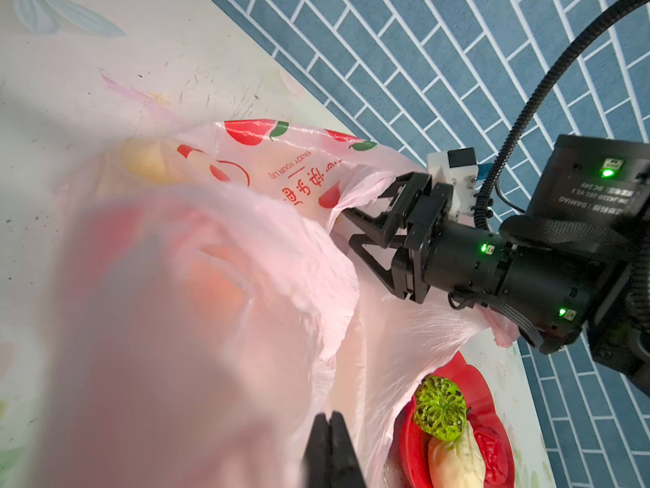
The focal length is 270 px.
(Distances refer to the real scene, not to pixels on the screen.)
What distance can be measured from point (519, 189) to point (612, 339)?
67.4 centimetres

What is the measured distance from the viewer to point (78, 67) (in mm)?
278

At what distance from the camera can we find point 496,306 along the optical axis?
189mm

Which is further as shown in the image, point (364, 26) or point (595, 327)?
point (364, 26)

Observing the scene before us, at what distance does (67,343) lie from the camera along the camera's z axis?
0.186m

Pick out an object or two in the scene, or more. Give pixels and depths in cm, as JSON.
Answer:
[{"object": "plastic bag", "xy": [297, 169], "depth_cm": 26.2}]

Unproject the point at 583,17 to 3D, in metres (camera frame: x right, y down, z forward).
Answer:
(0.401, -0.327, 0.451)

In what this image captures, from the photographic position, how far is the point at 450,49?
0.500 meters

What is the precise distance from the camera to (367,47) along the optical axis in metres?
0.513

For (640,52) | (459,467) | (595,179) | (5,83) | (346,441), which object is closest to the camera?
(346,441)

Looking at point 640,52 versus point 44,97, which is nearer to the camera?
point 44,97

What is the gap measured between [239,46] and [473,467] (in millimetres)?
628

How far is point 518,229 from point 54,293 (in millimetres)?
320

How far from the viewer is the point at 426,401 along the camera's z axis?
0.988 ft

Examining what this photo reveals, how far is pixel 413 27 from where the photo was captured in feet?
1.588

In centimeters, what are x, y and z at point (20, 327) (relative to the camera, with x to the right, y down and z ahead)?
(-20.0, 5.0, 17.6)

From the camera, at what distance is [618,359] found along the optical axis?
14.5 centimetres

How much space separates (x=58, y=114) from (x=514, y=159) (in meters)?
0.779
